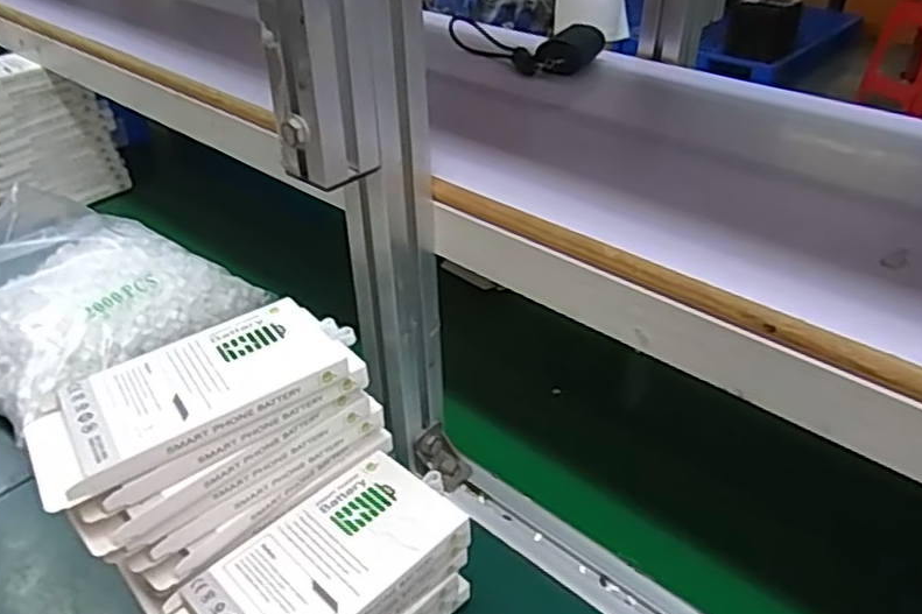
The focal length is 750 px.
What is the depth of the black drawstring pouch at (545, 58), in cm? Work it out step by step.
Edge pixels: (448, 35), (606, 45)
True size ~ 13.9 cm
Apparent size = sqrt((606 - 448)**2 + (45 - 35)**2) = 158 px
Depth = focal length * true size / apparent size = 750 * 13.9 / 158 = 66.0 cm
